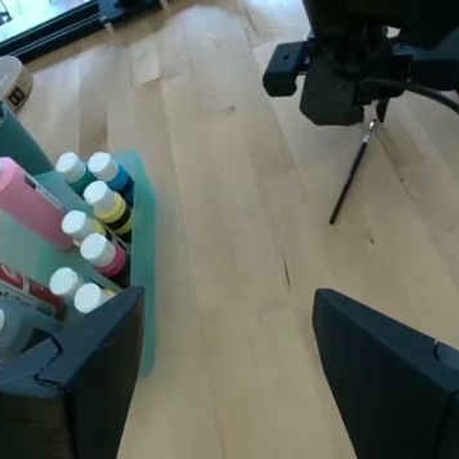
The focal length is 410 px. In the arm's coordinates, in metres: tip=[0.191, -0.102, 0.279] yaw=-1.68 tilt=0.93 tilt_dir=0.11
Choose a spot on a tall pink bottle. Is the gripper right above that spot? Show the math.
Tall pink bottle: pixel (9, 189)
Spot straight below the gripper: (304, 430)
Gap right in the picture ≈ -0.253 m
Gap up in the picture ≈ 0.220 m
Picture right, in the arm's axes = (cos(yaw), sin(yaw)) = (cos(-1.68), sin(-1.68)) = (-0.109, -0.994)
Picture up, in the arm's axes = (-sin(yaw), cos(yaw)) = (0.994, -0.109)
Move = gap right × picture right + gap up × picture up = -0.253 × (-0.109, -0.994) + 0.220 × (0.994, -0.109) = (0.246, 0.228) m
New position = tip + move = (0.191, -0.102) + (0.246, 0.228) = (0.437, 0.126) m
Length of the move = √(0.246² + 0.228²) = 0.335 m
Lined up (within 0.02 m)? 0.335 ≥ 0.02, so no
